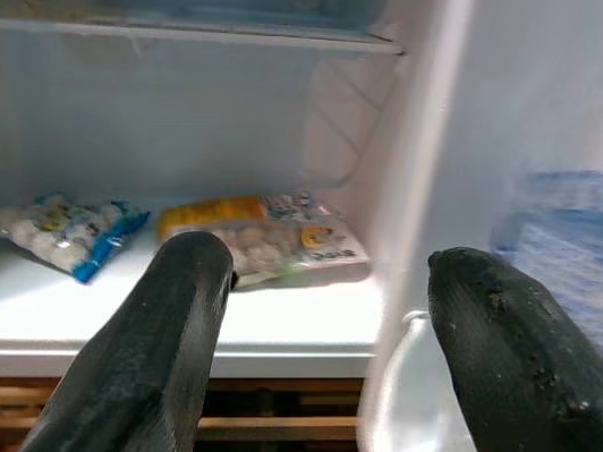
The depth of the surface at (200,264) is 82 mm.
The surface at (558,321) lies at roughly 68 mm from the camera.
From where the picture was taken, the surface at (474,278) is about 82 mm away.
